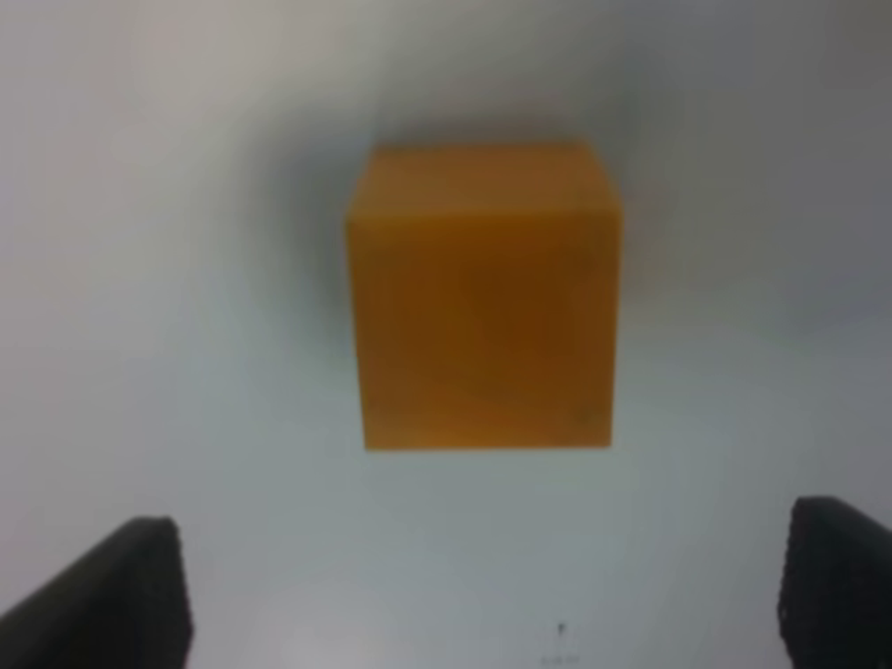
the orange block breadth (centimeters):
3.8
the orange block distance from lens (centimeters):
12.0
